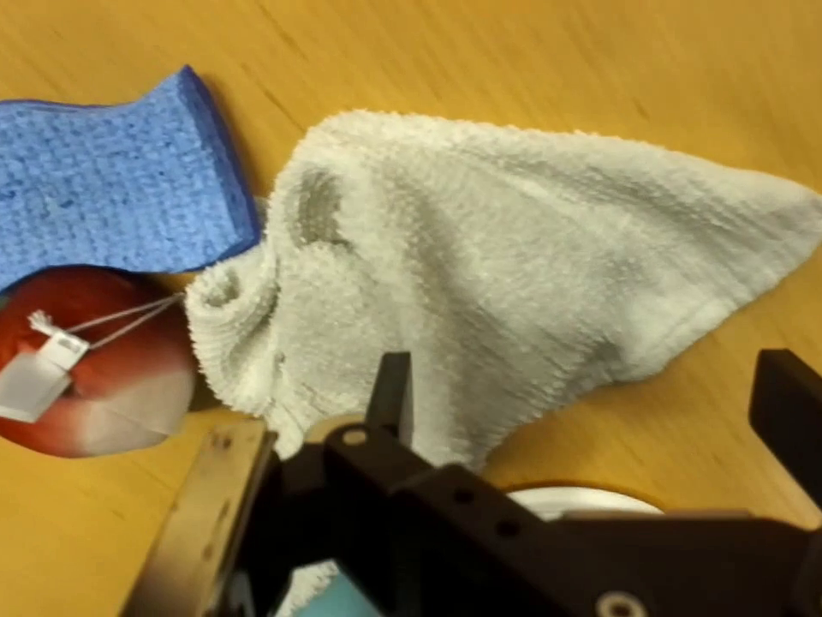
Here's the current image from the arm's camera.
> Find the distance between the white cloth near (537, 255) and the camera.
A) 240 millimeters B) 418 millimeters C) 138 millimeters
A) 240 millimeters
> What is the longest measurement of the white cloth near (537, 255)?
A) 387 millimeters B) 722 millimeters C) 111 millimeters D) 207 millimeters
D) 207 millimeters
